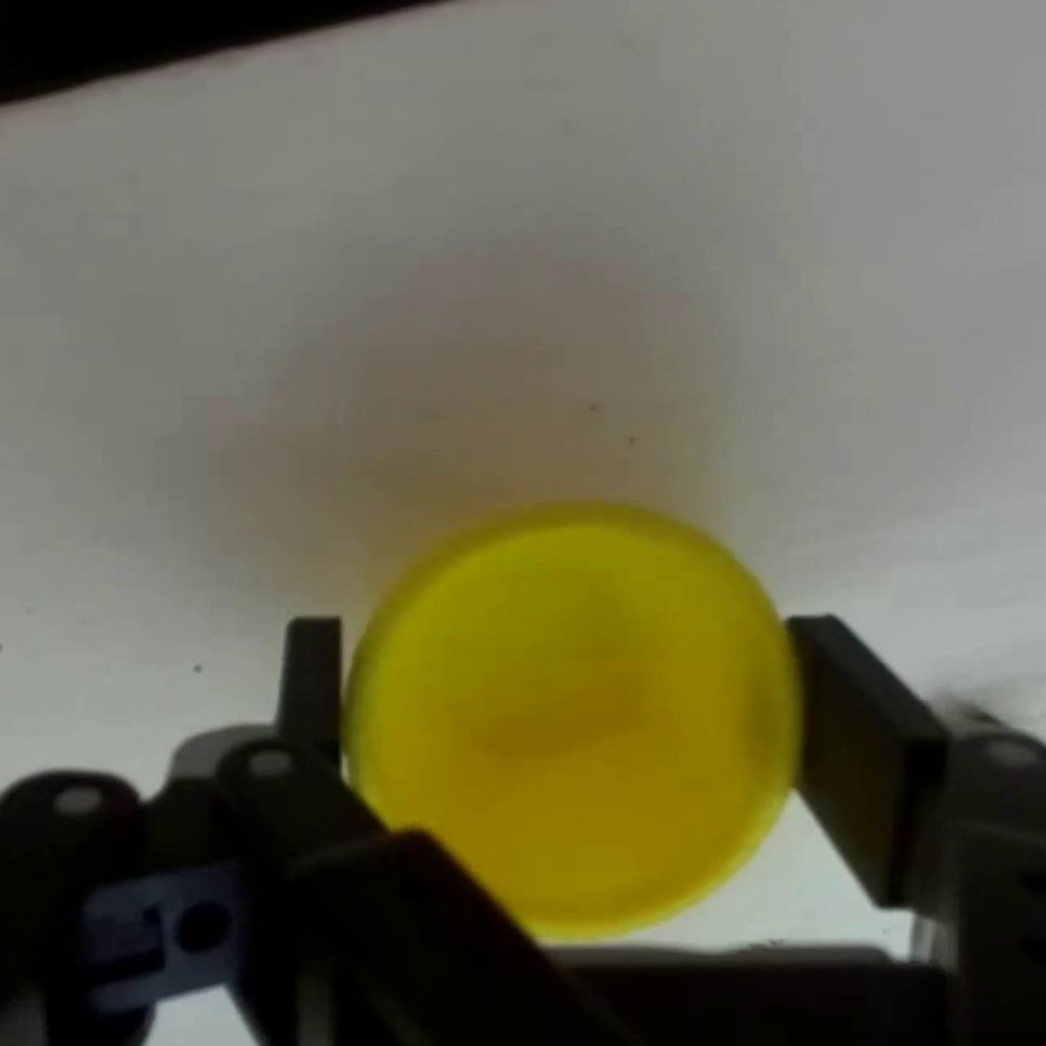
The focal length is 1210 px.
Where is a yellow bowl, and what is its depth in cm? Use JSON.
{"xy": [570, 686], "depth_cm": 16.1}
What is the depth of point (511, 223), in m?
0.172
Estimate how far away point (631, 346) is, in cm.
17.5
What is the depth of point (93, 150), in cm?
17.0
